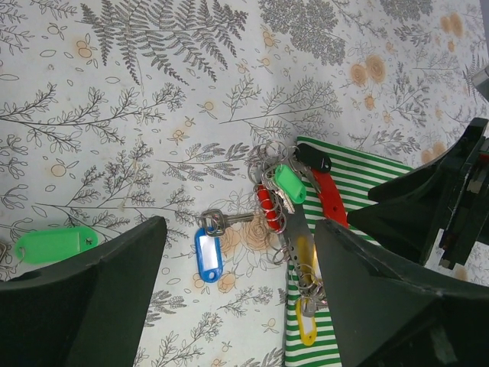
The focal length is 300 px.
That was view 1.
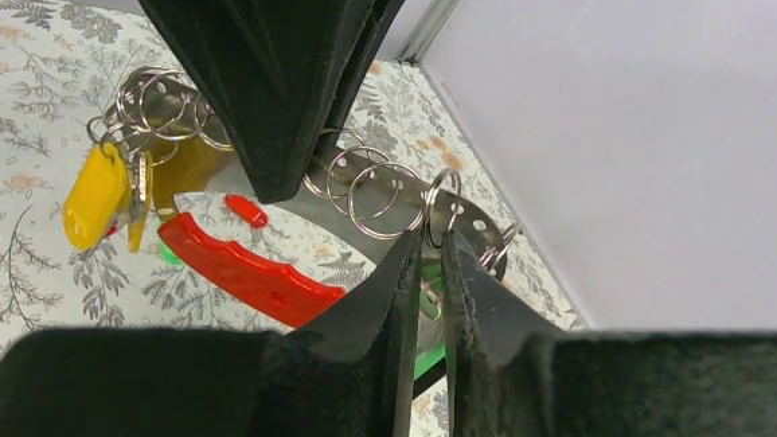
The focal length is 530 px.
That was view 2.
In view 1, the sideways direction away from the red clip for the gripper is left.
